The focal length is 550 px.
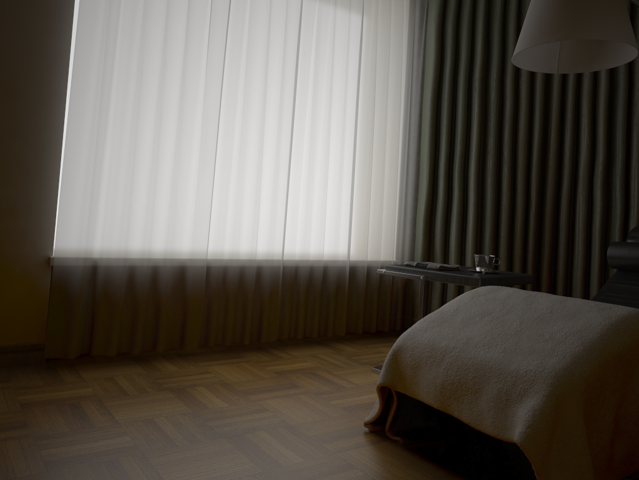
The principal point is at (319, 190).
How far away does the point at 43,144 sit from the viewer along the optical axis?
2.45 meters

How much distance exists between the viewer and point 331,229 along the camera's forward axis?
3.27 m

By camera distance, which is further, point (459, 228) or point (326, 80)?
point (459, 228)

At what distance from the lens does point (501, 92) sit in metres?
3.58

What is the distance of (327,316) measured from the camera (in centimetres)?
323

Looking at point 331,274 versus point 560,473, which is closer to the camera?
point 560,473

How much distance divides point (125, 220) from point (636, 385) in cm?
209

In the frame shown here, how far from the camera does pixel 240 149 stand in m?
2.90

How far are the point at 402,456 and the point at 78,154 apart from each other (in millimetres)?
1817

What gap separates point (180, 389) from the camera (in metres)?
2.23

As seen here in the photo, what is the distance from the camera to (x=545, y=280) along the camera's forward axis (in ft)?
11.3

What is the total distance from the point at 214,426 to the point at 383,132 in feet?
6.97

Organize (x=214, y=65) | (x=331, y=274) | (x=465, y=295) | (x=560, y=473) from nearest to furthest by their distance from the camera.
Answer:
1. (x=560, y=473)
2. (x=465, y=295)
3. (x=214, y=65)
4. (x=331, y=274)

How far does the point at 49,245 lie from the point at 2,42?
0.90 meters

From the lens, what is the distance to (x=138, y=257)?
2614mm

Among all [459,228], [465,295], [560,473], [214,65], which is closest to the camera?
[560,473]

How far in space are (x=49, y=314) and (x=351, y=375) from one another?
138 cm

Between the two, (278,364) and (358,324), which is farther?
(358,324)

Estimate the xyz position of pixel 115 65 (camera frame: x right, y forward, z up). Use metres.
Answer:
(-0.96, 2.58, 0.58)

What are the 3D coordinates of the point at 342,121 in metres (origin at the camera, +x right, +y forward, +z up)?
(0.14, 3.28, 0.41)

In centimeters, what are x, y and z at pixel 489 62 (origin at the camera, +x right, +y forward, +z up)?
(110, 356, 83)

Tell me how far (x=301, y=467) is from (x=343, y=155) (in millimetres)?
1962

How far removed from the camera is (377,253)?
3.43 metres
